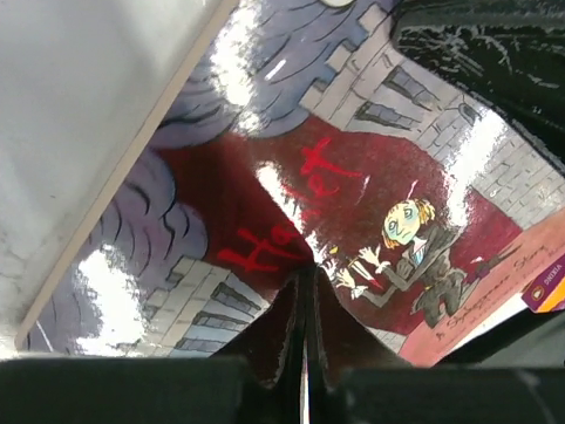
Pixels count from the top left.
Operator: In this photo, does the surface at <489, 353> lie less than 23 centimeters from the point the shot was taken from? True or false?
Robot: false
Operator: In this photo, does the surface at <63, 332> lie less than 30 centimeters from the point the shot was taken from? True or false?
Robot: true
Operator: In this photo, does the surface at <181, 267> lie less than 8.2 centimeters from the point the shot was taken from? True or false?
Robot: false
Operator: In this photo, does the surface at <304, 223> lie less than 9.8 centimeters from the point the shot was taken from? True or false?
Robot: false
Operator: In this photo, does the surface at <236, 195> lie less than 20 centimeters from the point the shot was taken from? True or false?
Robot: true
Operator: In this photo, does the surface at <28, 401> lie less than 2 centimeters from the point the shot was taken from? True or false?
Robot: false
